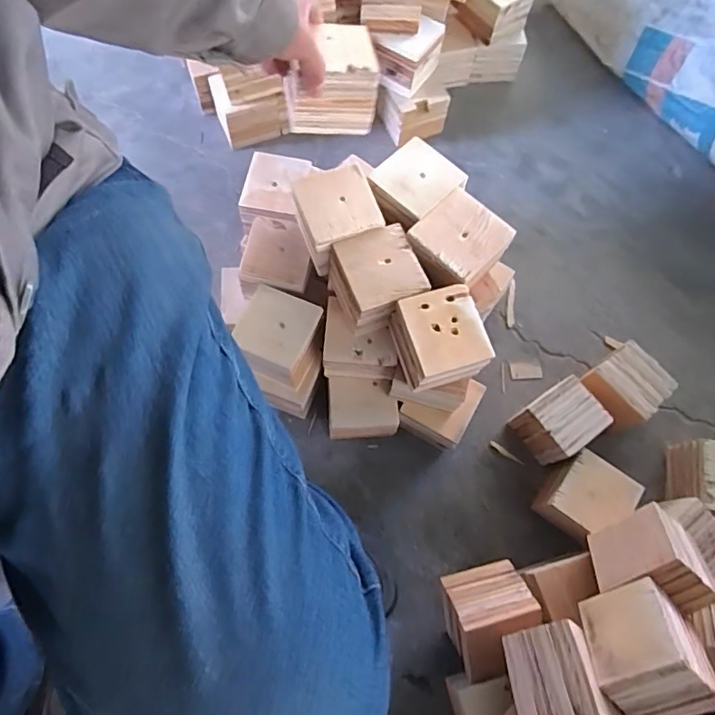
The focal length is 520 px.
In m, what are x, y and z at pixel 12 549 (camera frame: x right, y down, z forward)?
(-0.185, 0.103, 0.272)

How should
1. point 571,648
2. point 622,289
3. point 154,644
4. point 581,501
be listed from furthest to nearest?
point 622,289
point 581,501
point 571,648
point 154,644

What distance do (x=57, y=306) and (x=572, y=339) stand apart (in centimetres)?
74.2

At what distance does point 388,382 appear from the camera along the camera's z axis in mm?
693

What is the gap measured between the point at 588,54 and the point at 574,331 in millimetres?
611

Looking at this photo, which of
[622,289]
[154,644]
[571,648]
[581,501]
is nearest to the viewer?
[154,644]

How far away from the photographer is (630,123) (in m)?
1.001

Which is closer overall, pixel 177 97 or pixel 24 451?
pixel 24 451

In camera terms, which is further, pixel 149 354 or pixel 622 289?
pixel 622 289

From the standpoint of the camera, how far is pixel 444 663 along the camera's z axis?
64.9cm

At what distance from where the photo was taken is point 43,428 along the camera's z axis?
25.4cm

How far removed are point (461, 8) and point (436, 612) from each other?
99.6cm

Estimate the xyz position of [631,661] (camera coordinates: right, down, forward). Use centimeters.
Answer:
(25.8, 28.6, 48.6)

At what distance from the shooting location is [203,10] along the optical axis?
40.8 cm

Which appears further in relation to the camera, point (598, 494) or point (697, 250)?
point (697, 250)

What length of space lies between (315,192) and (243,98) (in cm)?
34.1

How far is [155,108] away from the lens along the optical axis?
0.942 meters

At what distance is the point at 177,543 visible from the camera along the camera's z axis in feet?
0.739

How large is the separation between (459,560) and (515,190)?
24.84 inches

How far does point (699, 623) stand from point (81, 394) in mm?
637

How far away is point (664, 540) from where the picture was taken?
55.2cm

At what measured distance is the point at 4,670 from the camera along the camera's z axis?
51.8 centimetres

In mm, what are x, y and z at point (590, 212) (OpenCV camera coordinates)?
(406, -252, 910)
